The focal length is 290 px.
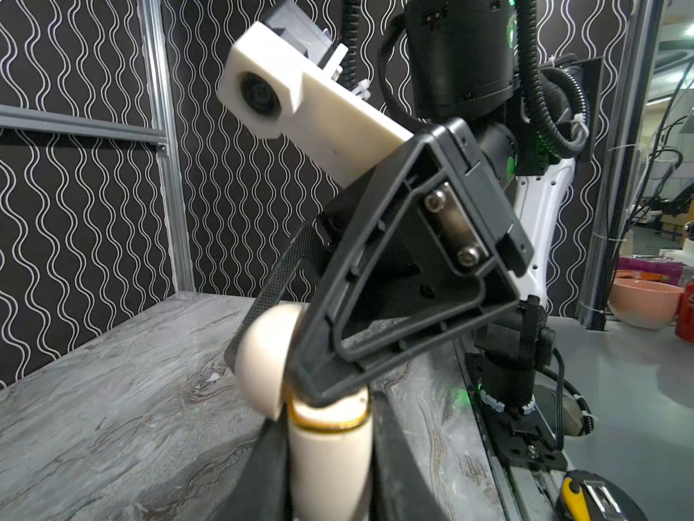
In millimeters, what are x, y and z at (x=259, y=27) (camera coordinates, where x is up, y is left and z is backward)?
(86, 35, -108)

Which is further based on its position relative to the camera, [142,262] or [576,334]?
[142,262]

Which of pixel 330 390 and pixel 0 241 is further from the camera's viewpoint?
pixel 0 241

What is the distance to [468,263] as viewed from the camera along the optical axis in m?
0.10

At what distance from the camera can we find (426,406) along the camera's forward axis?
431mm

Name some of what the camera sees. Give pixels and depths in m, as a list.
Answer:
- cream charging case (329,451): 0.066 m

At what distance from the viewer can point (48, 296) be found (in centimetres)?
52.7

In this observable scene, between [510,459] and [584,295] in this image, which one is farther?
[584,295]

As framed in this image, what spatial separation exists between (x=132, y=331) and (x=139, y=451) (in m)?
0.67

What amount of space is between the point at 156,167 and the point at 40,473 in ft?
2.09

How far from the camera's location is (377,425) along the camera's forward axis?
0.07 meters

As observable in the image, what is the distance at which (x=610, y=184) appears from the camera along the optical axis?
1.875 ft

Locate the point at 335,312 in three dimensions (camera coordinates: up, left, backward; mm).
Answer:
(-13, 4, -82)

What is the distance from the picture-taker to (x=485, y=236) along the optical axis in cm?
10.2

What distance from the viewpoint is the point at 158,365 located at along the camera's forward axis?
50.5cm

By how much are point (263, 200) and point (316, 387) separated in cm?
72.6

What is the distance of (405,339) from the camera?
0.09 m

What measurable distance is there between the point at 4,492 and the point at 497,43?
1.876 feet
